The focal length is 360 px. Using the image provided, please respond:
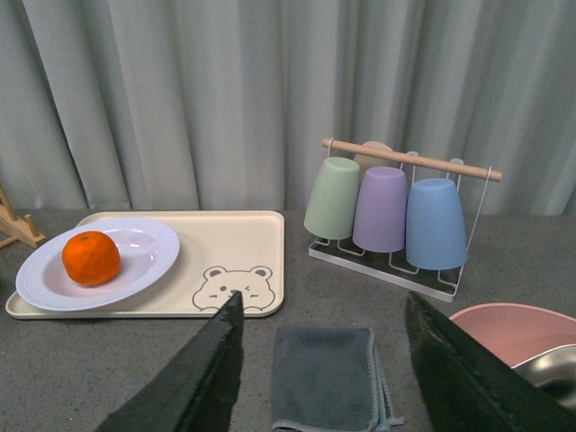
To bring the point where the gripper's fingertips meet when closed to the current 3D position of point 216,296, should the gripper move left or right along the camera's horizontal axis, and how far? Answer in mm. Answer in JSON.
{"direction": "left", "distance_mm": 111}

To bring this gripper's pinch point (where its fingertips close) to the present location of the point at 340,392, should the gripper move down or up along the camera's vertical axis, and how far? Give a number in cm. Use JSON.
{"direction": "down", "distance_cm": 15.8}

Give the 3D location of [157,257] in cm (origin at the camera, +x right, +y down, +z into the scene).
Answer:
(-20.6, 5.9, 56.0)

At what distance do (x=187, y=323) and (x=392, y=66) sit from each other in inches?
20.50

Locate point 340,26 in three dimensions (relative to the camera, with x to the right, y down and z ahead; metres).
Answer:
(0.083, -0.309, 0.567)

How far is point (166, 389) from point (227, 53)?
59.7 centimetres

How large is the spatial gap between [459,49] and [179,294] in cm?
59.4

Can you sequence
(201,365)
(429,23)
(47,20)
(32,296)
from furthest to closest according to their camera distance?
(429,23), (47,20), (32,296), (201,365)

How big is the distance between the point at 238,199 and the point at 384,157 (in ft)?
1.057

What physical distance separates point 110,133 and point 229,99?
0.238 meters

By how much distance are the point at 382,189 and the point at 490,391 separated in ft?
1.410

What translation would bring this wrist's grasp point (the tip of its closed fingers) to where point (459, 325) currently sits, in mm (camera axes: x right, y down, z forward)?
(155, 78, 240)

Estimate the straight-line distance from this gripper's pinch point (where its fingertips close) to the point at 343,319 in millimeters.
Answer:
397

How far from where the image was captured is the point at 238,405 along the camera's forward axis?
14.60 inches

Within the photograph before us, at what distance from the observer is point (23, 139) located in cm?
65.2

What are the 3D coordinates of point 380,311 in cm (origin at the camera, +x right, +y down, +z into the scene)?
(12.5, 12.4, 48.7)

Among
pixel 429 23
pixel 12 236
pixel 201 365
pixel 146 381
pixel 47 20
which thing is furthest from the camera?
pixel 12 236

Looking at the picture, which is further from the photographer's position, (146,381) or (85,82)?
(85,82)

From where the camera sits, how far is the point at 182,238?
644mm

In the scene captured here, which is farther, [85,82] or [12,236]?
[12,236]

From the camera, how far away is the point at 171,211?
0.726 m

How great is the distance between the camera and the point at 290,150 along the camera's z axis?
0.697m

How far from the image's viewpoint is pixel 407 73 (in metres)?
0.621

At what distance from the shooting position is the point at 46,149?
66.4 centimetres

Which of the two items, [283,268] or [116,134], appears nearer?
[283,268]

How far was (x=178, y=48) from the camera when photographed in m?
0.587

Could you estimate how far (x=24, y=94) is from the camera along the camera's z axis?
60.9 cm
